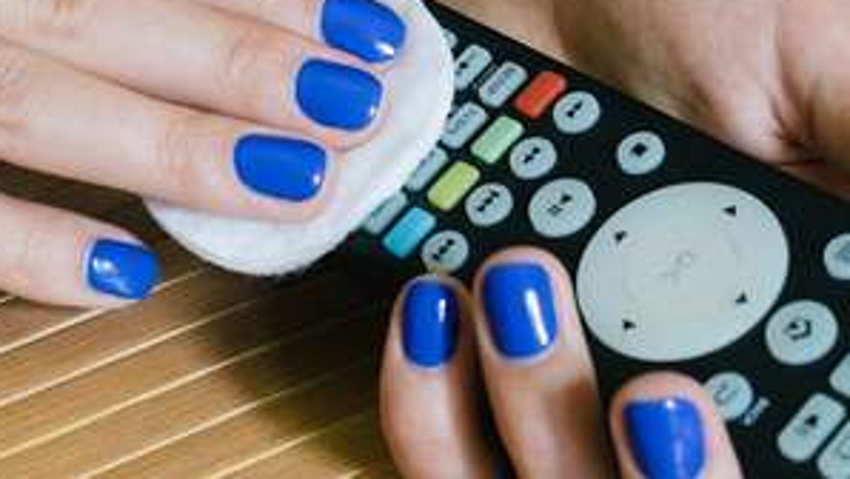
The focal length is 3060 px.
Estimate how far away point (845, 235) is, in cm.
41.3
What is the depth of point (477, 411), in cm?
41.4
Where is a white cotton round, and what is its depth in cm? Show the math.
Location: (349, 169)
Edge pixels: (229, 269), (449, 55)
Size in pixels = √((449 − 229)² + (269 − 55)²) = 307 px
Actual size ≈ 4.4 cm
Depth = focal length × actual size / size in pixels = 3060 × 4.4 / 307 = 43.9 cm
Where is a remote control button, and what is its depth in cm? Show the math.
Location: (683, 272)
Edge pixels: (583, 315), (782, 232)
Size in pixels = √((782 − 583)² + (315 − 232)²) = 216 px
Actual size ≈ 2.9 cm
Depth = focal length × actual size / size in pixels = 3060 × 2.9 / 216 = 41.1 cm
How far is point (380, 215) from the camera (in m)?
0.435
